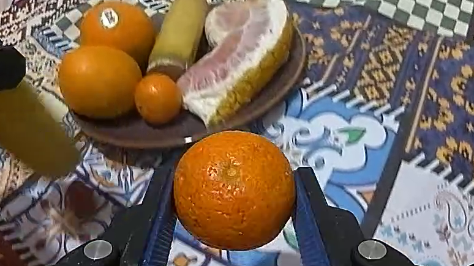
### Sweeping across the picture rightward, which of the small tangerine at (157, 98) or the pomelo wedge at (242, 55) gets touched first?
the small tangerine

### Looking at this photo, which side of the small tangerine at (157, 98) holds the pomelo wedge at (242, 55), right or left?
right

